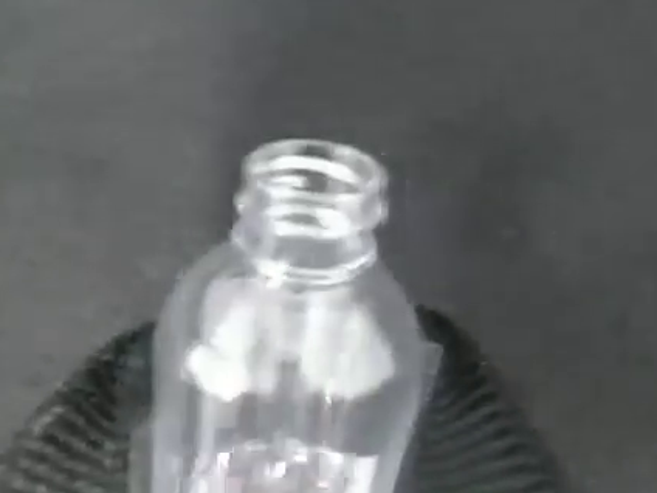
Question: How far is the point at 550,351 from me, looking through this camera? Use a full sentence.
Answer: From where the picture was taken, the point at 550,351 is about 14.9 centimeters away.

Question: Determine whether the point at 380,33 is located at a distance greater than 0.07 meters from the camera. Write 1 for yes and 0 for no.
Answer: 1

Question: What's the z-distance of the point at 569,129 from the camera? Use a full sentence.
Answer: The camera is separated from the point at 569,129 by 12.8 centimeters.

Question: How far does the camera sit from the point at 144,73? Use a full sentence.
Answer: Seen from the camera, the point at 144,73 lies at a depth of 12.5 centimeters.

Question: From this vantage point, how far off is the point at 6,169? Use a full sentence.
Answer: In camera coordinates, the point at 6,169 has a depth of 13.4 centimeters.

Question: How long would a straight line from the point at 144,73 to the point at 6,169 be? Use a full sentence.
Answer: A string stretched from the point at 144,73 to the point at 6,169 would measure 3.4 centimeters.

